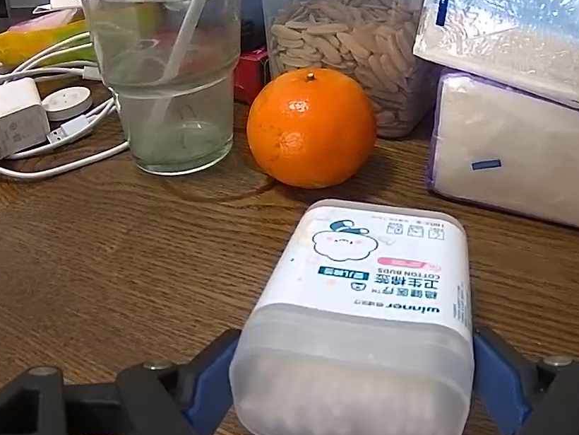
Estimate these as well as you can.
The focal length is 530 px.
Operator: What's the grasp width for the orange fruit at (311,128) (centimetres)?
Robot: 6
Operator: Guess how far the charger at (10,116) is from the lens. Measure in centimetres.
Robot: 27
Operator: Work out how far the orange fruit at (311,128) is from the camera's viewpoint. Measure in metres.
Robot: 0.23
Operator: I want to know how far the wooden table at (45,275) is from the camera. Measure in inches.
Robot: 8
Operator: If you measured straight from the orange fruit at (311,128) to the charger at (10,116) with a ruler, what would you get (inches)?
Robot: 8
